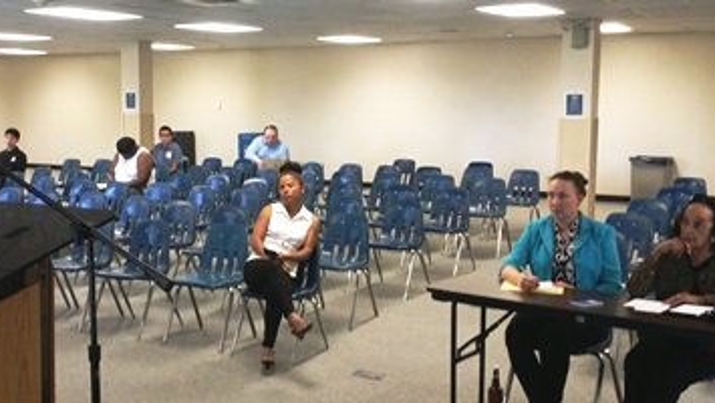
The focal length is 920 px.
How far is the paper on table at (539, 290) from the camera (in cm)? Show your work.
Edge pixels: (500, 287), (564, 288)
True size ≈ 29.9 cm
Apparent size = √((564 − 500)² + (288 − 287)²) = 64 px
Distance from the camera = focal length × true size ÷ apparent size = 920 × 29.9 ÷ 64 = 429.8 cm
